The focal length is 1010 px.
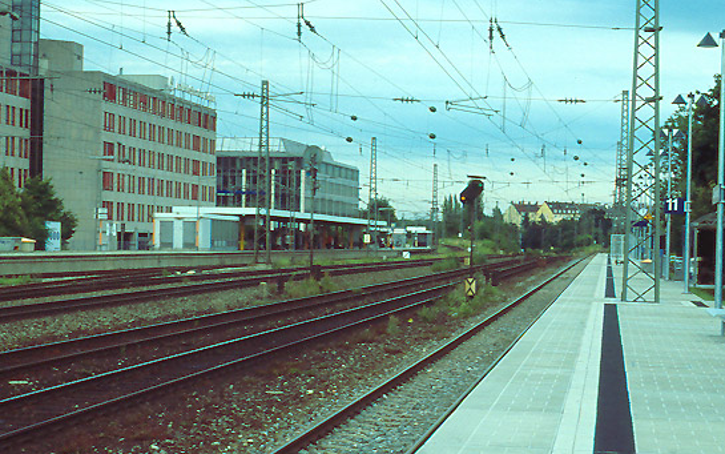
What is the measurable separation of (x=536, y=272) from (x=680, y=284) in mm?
18295

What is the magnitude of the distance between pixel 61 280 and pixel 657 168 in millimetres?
20529

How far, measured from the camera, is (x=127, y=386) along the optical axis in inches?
516

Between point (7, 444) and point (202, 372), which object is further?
point (202, 372)

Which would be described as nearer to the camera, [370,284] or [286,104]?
[370,284]

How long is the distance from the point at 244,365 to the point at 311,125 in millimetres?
42679

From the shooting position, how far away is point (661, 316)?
25731 millimetres

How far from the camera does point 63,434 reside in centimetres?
1004

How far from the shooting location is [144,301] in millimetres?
28041

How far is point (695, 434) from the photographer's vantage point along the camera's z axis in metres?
9.59

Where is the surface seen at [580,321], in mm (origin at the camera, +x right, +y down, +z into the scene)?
(5150, 2232, 23901)

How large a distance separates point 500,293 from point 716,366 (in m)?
22.6

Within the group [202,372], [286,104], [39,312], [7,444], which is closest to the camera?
[7,444]

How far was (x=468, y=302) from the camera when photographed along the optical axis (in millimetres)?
29886

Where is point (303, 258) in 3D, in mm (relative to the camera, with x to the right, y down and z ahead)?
(-3945, 2158, 68338)

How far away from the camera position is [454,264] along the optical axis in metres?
57.5

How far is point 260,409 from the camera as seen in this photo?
12158 mm

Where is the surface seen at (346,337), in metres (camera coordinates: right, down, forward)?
(-0.33, 2.28, 20.85)

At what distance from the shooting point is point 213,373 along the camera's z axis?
1433cm

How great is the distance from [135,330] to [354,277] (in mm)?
29252

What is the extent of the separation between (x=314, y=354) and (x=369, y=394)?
536 centimetres

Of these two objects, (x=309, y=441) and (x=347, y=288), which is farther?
(x=347, y=288)

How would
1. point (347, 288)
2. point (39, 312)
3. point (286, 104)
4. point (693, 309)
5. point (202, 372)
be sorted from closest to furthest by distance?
point (202, 372)
point (39, 312)
point (693, 309)
point (347, 288)
point (286, 104)
